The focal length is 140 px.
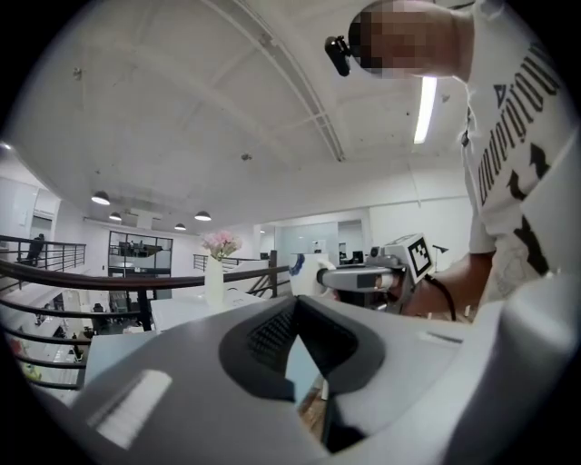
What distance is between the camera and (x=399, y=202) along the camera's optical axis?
2345 mm

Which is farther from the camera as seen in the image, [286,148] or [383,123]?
[286,148]

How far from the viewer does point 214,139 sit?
2.46 m

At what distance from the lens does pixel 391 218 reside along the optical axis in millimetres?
2444

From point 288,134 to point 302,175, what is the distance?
123.3 cm

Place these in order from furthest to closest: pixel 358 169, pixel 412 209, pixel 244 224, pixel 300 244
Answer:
pixel 300 244 > pixel 244 224 > pixel 358 169 > pixel 412 209

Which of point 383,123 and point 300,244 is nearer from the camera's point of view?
point 383,123

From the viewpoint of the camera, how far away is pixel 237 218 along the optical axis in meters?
4.75

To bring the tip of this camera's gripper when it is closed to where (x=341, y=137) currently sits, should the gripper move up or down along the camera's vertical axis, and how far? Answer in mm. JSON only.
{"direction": "up", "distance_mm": 1927}

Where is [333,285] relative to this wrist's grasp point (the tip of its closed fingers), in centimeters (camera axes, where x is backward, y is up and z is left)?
(-8.0, -2.8, -5.2)

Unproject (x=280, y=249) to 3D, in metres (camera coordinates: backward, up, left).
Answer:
(-5.733, -0.779, 0.549)

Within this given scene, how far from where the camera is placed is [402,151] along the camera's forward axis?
2.31 metres

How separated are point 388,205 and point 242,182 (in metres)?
4.38

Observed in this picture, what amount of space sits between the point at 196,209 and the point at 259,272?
568.6 cm

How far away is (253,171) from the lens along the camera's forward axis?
3.81 metres

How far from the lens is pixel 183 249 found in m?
5.77

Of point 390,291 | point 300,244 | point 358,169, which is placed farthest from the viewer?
point 300,244

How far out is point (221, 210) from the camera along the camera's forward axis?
17.344ft

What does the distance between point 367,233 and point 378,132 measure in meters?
3.07

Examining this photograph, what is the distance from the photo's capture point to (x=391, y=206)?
2.46 metres

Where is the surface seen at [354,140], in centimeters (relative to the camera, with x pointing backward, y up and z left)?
(-247.5, 194.8, -131.7)

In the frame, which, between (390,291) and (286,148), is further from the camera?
(286,148)

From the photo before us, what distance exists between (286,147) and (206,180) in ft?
9.77

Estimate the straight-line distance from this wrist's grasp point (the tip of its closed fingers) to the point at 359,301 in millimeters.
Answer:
168

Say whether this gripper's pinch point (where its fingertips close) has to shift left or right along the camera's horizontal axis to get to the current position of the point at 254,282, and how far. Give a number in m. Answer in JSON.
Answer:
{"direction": "left", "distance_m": 1.001}

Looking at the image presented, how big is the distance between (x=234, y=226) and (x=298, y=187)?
10.125 feet

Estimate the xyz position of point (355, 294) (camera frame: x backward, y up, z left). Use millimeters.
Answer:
(-215, -112, -109)
